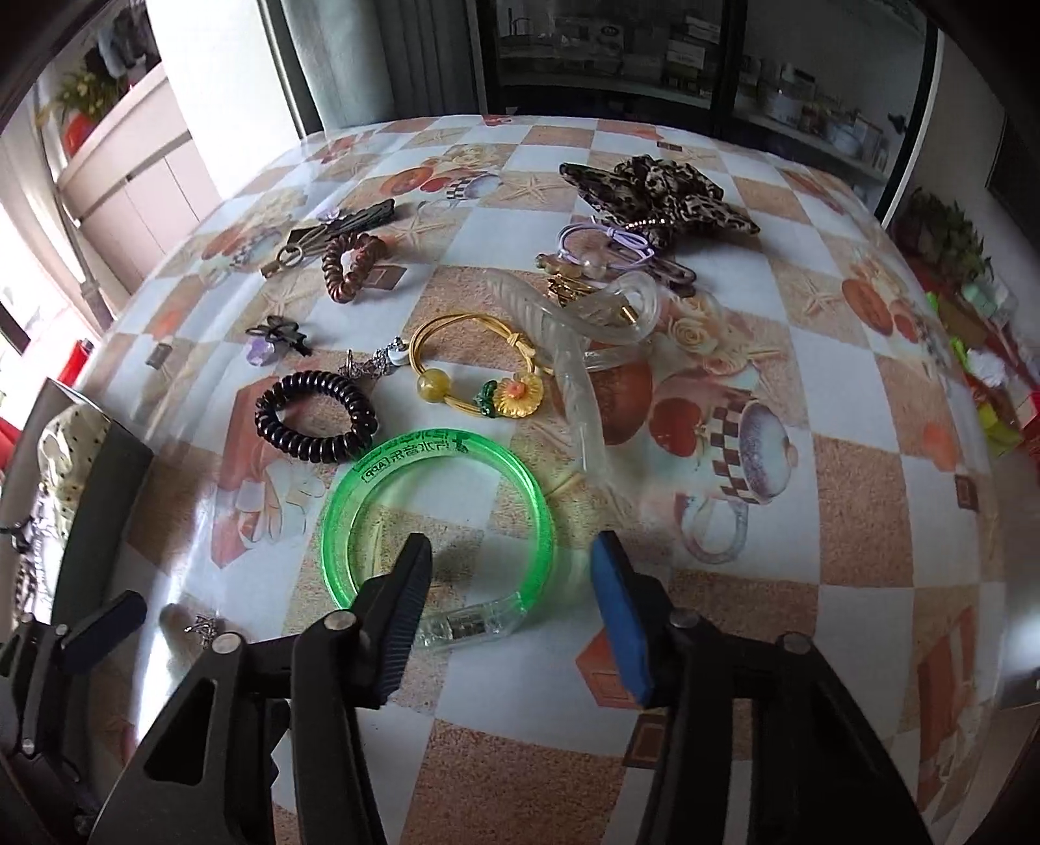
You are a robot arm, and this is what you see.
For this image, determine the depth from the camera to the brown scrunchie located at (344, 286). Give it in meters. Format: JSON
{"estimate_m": 0.18}
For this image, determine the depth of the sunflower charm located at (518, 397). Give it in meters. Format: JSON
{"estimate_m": 0.14}
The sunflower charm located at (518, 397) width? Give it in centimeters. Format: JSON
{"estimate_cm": 2}
